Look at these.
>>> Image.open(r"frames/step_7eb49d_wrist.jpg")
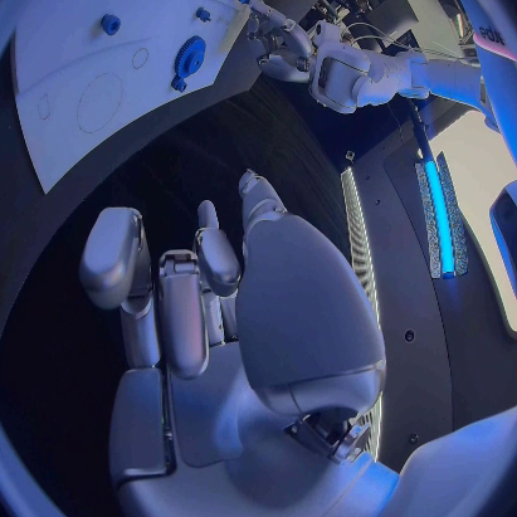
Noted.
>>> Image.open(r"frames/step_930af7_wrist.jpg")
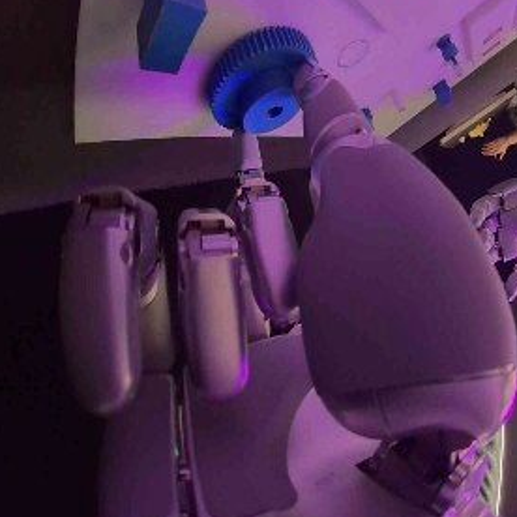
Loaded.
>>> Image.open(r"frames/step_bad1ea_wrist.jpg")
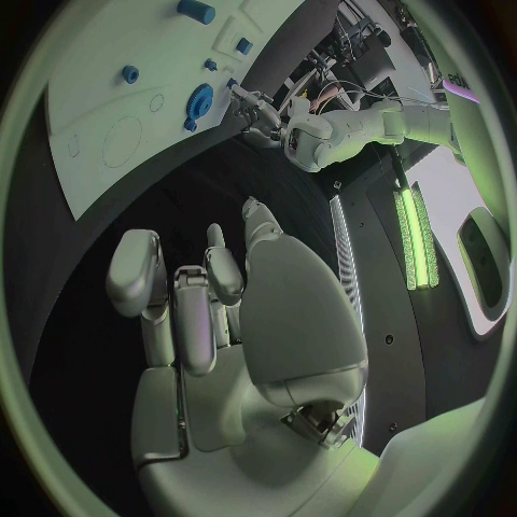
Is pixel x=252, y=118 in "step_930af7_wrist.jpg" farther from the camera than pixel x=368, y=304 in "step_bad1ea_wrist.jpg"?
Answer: No
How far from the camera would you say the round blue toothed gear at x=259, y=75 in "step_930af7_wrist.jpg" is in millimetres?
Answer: 101
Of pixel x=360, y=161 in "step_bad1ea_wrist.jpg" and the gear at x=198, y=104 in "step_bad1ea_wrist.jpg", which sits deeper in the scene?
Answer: pixel x=360, y=161 in "step_bad1ea_wrist.jpg"
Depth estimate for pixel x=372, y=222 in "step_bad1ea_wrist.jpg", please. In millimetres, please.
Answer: 1546
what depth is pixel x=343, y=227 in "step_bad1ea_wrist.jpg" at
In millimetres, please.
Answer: 1947
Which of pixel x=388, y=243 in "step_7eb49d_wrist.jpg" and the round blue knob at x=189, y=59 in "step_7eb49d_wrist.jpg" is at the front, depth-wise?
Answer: round blue knob at x=189, y=59 in "step_7eb49d_wrist.jpg"
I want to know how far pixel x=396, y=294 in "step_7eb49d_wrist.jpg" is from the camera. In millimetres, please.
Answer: 1142
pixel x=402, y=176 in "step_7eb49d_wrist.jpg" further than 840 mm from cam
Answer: Yes
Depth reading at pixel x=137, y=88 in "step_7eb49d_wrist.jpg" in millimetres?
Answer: 141
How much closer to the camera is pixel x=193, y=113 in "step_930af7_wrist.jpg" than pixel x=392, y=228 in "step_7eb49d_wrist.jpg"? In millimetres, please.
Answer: 1274
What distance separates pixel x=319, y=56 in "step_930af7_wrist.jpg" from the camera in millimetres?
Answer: 120
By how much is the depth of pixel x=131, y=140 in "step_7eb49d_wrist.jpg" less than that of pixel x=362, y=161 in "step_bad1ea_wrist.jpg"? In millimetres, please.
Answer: 1830
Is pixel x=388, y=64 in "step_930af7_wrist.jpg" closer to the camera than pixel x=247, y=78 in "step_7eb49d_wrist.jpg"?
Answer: Yes
